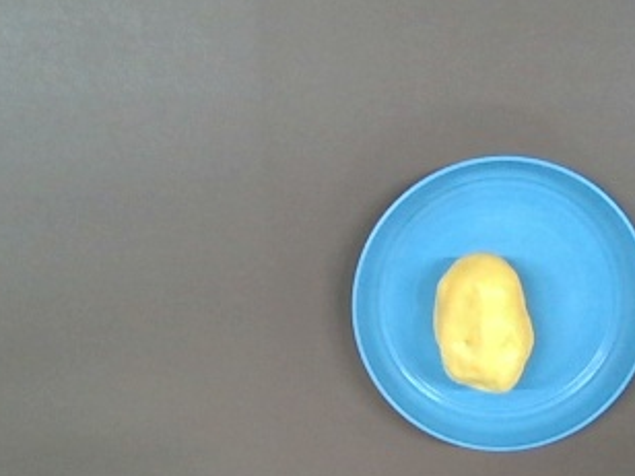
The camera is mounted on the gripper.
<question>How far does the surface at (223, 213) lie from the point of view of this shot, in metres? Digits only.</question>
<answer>0.556</answer>
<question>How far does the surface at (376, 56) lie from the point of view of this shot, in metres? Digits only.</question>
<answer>0.530</answer>
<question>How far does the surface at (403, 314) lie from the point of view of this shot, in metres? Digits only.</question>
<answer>0.536</answer>
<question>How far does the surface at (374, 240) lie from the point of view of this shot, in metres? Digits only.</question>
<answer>0.519</answer>
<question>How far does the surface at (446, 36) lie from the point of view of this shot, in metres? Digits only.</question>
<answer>0.523</answer>
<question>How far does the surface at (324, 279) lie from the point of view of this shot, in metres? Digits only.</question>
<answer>0.550</answer>
